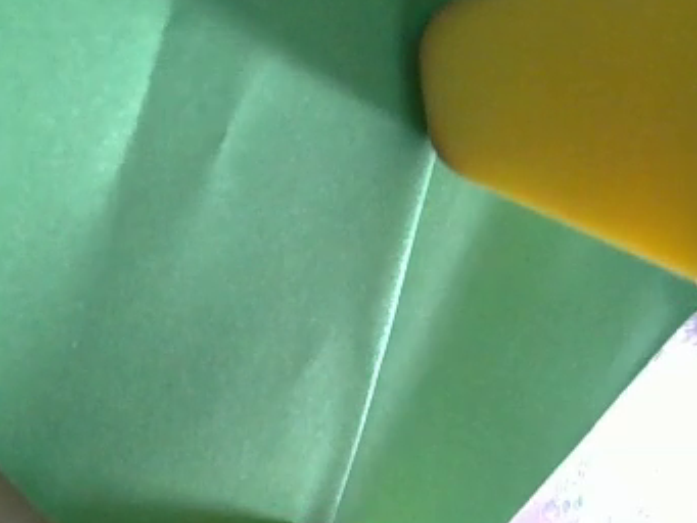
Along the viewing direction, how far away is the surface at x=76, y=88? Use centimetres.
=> about 5.7 centimetres
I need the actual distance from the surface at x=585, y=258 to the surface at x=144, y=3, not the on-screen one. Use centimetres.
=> about 8.1 centimetres
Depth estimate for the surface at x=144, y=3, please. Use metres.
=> about 0.060 metres
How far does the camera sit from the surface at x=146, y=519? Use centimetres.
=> about 7.3 centimetres
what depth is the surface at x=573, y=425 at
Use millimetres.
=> about 134 millimetres
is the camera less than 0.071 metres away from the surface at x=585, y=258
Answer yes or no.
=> no
